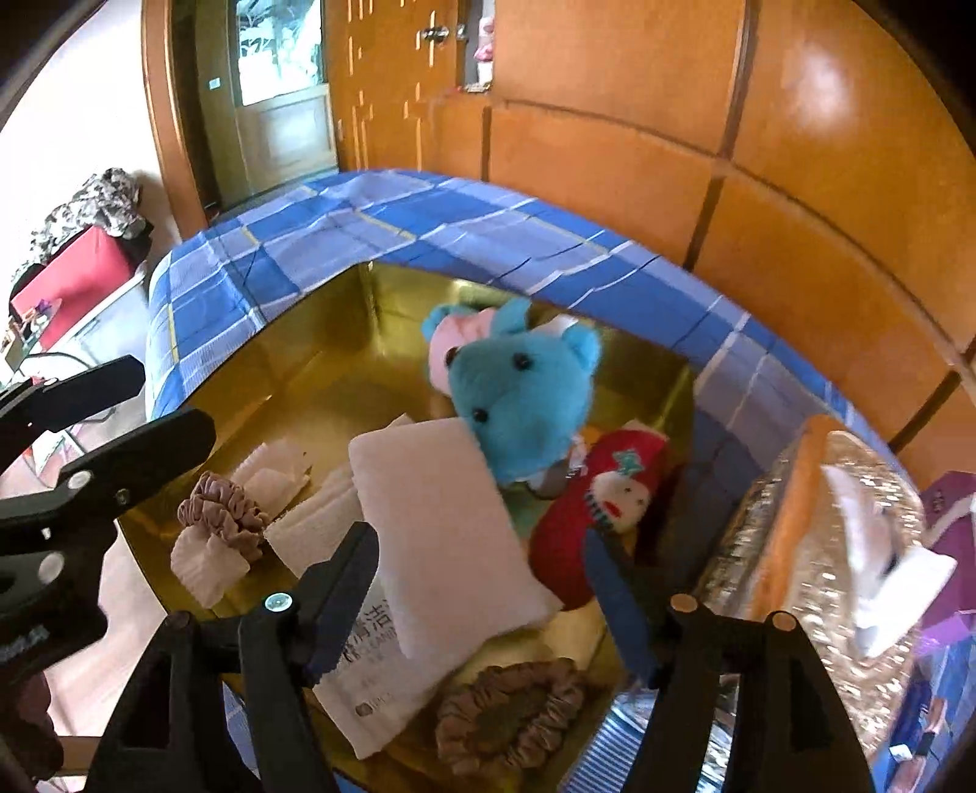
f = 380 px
[request] I need the image direction: is the red Santa plush up or down from the brown scrunchie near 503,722 in this shot?
[reply] up
[request] Is the blue teddy more than 9.9 centimetres in width? True or false?
[reply] false
[request] the move from the blue teddy near 520,383 to the red Santa plush near 611,491 in camera left/right, up/down, forward/back? I need it in cm. No need to be exact.
[reply] right 5 / down 5 / forward 1
